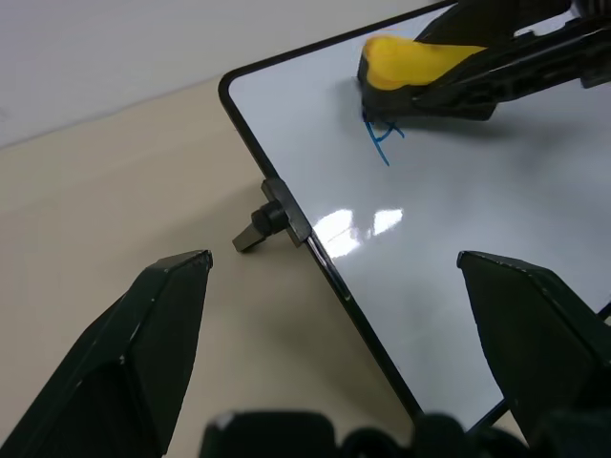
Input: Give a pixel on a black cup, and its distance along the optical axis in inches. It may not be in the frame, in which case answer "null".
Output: null
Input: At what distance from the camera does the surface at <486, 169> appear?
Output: 7.4 inches.
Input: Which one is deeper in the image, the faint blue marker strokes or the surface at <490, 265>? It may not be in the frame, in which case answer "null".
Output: The faint blue marker strokes.
